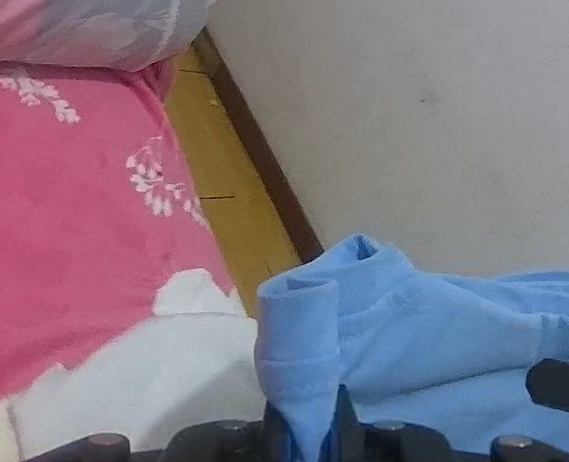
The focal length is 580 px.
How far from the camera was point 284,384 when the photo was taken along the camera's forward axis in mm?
111

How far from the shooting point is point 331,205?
4.793 feet

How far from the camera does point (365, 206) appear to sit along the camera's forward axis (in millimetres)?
1377

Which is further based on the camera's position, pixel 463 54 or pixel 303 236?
pixel 303 236

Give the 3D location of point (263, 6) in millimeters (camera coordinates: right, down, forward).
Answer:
(-66, -662, 1625)

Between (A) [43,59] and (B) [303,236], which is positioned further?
(B) [303,236]

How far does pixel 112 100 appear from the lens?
0.619 meters

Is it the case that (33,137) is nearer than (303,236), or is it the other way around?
(33,137)

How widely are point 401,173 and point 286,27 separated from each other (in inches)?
22.41

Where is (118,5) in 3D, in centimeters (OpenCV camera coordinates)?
(-17.8, -24.2, 57.1)

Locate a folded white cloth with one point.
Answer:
[145,374]

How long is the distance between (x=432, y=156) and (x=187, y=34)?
706 mm

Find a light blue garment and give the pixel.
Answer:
[426,335]

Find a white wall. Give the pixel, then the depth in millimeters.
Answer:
(535, 1), 1012 millimeters

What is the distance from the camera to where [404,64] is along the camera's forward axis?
49.79 inches

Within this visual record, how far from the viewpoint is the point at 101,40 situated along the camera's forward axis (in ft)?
1.964

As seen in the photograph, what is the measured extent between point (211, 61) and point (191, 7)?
3.993 ft

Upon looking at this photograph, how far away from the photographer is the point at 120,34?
60.6cm

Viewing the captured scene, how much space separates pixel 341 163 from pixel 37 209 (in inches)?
40.41

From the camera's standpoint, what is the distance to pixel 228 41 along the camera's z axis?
1.750 metres
